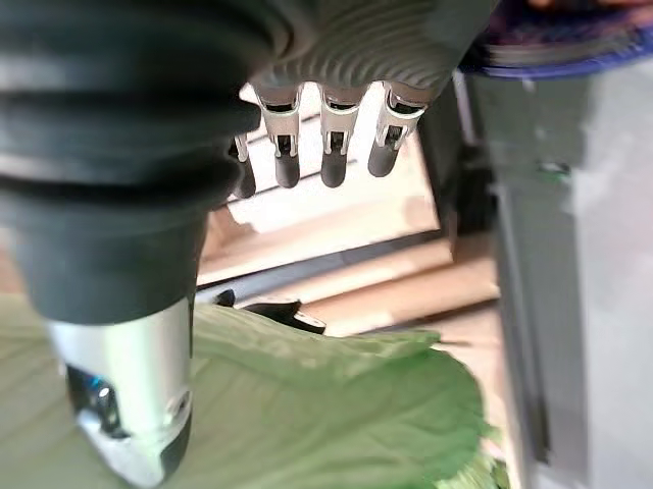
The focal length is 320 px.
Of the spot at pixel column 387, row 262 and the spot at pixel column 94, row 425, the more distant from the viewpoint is the spot at pixel column 387, row 262.
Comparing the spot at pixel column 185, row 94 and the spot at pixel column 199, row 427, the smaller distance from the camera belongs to the spot at pixel column 185, row 94.
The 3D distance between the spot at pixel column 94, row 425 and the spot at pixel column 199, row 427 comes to 4 cm.
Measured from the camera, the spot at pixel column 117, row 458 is 7 cm away.
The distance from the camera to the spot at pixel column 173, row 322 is 7 cm.
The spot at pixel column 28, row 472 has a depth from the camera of 8 cm.
